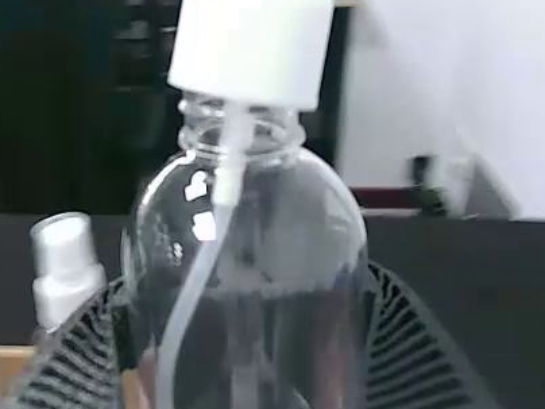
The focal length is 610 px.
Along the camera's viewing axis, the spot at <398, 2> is one hundred seventy-two centimetres out.
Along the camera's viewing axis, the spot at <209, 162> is ten centimetres out.
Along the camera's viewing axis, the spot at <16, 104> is seventy-one centimetres out.
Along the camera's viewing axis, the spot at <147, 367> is eleven centimetres out.
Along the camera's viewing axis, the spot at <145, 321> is eleven centimetres out.
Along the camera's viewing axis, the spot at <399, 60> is one hundred seventy-seven centimetres out.
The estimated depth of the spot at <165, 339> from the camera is ten centimetres.
